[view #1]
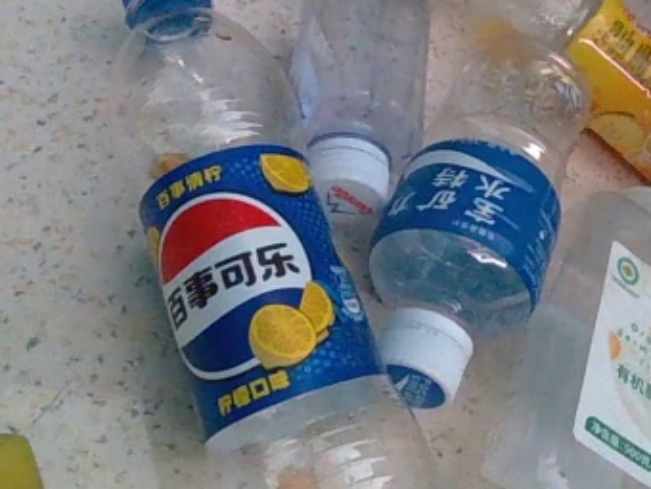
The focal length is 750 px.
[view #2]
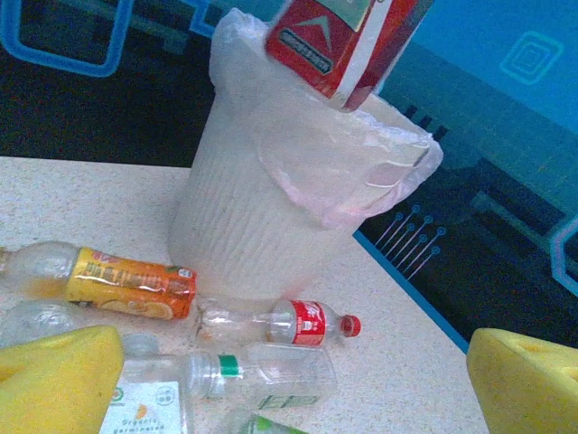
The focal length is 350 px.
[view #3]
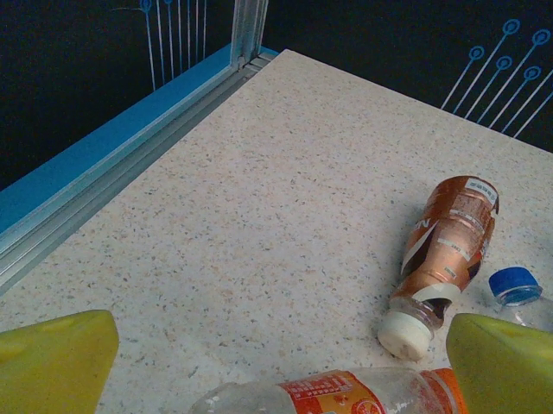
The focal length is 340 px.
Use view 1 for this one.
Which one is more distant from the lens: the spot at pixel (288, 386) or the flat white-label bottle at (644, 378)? the flat white-label bottle at (644, 378)
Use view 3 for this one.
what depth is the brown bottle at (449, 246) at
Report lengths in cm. about 24.6 centimetres
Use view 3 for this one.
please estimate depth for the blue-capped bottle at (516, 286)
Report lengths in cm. about 24.7 centimetres
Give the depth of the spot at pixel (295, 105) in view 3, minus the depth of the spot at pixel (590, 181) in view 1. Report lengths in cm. 5.8 centimetres
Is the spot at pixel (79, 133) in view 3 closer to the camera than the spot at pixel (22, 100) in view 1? no
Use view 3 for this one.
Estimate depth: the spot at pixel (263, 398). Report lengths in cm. about 15.3 centimetres
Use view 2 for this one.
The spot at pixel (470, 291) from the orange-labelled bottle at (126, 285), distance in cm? about 64.5 centimetres
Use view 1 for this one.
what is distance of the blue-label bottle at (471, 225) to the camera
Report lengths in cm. about 24.4 centimetres
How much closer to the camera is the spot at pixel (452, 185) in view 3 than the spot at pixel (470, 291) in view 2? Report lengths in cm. 42.5 centimetres
